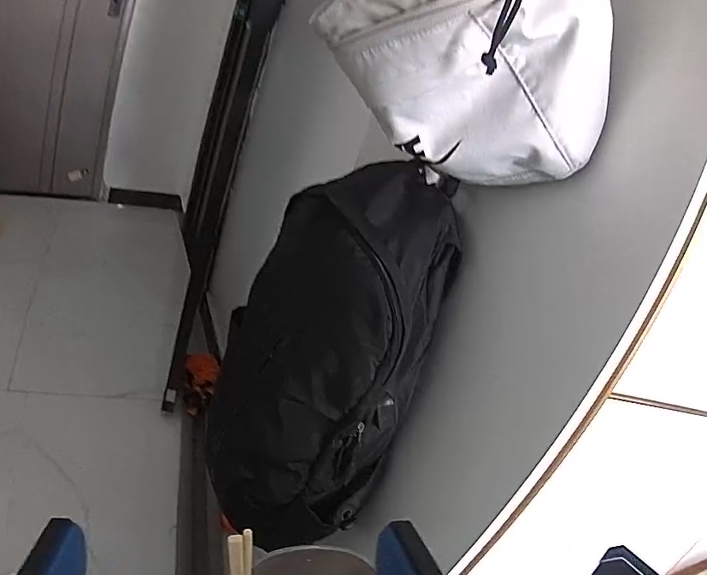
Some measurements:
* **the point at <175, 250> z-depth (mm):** 1978
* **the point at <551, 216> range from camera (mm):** 438
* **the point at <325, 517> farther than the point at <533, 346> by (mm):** 98
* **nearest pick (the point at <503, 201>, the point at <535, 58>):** point at <535, 58>
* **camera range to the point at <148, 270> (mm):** 1756
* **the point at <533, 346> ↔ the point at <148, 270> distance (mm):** 1584
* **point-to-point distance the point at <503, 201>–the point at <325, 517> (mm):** 377
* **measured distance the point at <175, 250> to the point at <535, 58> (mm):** 1824
